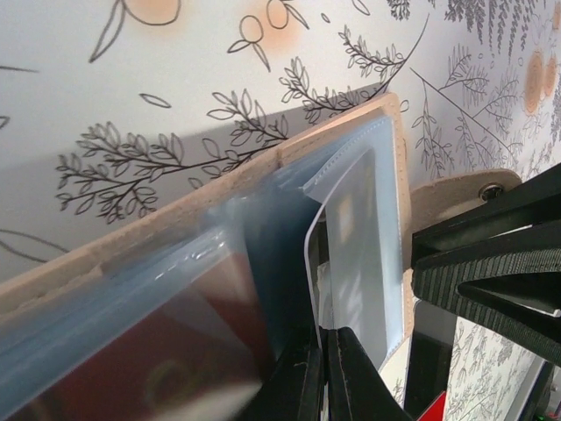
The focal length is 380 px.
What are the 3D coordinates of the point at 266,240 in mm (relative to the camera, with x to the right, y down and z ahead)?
(-3, 6, 81)

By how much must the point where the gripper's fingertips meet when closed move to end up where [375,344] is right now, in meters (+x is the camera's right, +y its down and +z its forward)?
(0.022, 0.013, 0.037)

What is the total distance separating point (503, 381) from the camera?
1.051 feet

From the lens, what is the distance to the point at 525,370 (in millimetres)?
381

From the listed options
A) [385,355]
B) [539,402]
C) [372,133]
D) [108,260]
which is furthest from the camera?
[539,402]

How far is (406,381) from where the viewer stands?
0.570 feet

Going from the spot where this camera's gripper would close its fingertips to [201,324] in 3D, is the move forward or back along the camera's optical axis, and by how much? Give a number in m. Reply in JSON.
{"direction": "back", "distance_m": 0.026}

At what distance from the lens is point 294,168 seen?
9.0cm

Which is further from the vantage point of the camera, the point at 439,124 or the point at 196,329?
the point at 439,124

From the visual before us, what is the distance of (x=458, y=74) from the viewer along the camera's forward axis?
15.7 cm

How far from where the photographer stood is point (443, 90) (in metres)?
0.150

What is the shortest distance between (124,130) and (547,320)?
151 mm

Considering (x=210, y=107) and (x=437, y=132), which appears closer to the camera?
(x=210, y=107)

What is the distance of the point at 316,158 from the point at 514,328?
9.9 centimetres

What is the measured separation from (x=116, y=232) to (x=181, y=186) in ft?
0.052

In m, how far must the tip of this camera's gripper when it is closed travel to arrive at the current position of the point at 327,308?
0.012

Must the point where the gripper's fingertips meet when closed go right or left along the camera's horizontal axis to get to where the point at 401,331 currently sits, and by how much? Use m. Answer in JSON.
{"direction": "right", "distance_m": 0.037}

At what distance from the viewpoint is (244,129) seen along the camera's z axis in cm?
8.9

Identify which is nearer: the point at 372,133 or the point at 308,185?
the point at 308,185

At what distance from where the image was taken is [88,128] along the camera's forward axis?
68 millimetres

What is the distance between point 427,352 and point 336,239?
0.389 feet

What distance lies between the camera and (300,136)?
10.0 centimetres

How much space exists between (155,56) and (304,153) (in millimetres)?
42

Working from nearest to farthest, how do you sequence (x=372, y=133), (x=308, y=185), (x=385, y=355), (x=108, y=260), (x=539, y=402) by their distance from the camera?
(x=108, y=260), (x=308, y=185), (x=372, y=133), (x=385, y=355), (x=539, y=402)

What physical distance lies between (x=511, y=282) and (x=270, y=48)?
0.429 feet

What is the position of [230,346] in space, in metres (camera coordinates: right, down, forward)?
(-0.009, 0.026, 0.075)

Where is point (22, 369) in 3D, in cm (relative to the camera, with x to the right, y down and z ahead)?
(-3.4, 2.1, 5.3)
